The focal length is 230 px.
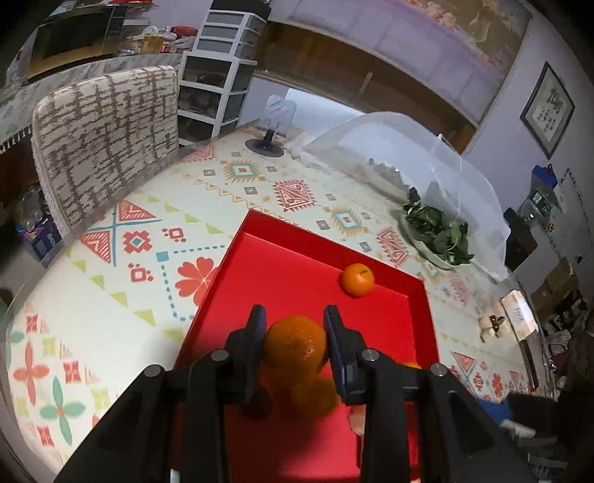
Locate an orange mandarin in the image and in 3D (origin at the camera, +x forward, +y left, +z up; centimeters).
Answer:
[295,347], at (9.4, 0.0, -4.2)

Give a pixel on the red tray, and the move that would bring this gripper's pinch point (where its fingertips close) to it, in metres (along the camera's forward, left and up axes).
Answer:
(297,268), offset (0.112, -0.002, 0.017)

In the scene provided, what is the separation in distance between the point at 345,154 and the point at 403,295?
32.4cm

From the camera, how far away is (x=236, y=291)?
0.645 ft

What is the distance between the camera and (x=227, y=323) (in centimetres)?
17.4

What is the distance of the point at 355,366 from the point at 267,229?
0.186 metres

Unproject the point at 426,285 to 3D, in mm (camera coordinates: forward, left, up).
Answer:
(322, -210, -54)

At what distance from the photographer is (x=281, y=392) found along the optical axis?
0.151 meters

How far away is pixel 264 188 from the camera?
0.328 metres

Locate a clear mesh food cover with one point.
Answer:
[408, 156]

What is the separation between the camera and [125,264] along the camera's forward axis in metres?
0.169

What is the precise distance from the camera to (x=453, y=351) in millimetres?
246

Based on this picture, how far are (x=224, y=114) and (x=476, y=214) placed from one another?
1314 millimetres

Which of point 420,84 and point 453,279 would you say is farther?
point 420,84

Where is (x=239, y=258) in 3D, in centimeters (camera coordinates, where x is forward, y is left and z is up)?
(22.2, 5.6, -0.7)

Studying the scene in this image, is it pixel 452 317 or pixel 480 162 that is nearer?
pixel 452 317

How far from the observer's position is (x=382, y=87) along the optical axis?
3.602ft

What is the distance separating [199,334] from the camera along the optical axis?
0.516ft

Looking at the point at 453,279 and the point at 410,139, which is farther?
the point at 410,139

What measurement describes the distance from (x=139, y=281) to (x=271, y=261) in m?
0.133
